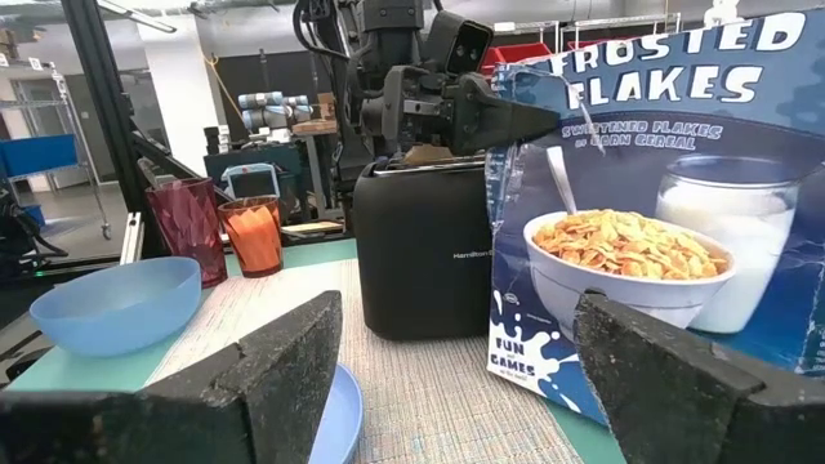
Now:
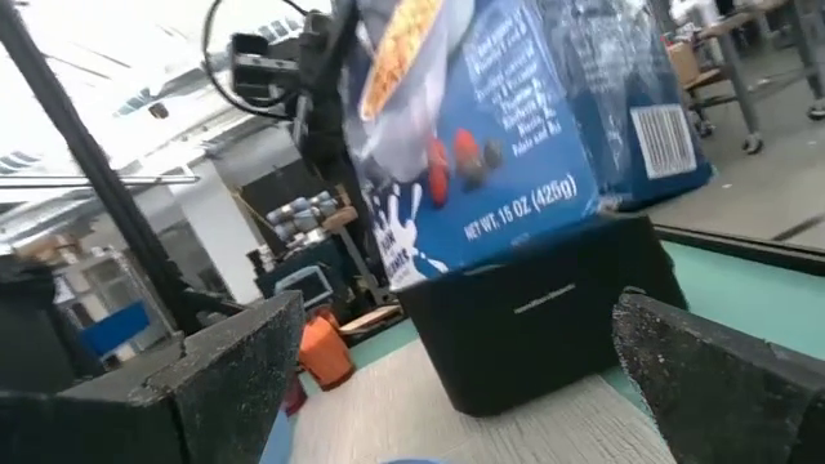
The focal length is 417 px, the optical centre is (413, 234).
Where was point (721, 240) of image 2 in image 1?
hidden
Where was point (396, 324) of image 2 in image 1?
[335, 240]
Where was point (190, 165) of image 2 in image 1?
[169, 12]
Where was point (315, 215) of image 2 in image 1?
[286, 115]
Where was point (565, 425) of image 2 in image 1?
[458, 366]
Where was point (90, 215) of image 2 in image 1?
[37, 21]
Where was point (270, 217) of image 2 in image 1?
[240, 99]
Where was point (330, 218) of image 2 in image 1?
[302, 124]
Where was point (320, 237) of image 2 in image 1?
[285, 139]
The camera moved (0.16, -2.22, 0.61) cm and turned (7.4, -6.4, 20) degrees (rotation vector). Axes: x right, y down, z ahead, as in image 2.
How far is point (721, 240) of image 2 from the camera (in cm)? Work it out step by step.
In image 1: hidden, so can't triangulate
Depth by eye: about 48.3 cm
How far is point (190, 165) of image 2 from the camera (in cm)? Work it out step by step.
In image 1: (169, 12)
Lens distortion: small
With the camera's turn undone = (169, 12) rotated by (-7.4, 6.4, -20) degrees = (191, 164)
Disparity in x = 191 - 190 = 1 px, too small to triangulate
Depth by eye: about 453.4 cm
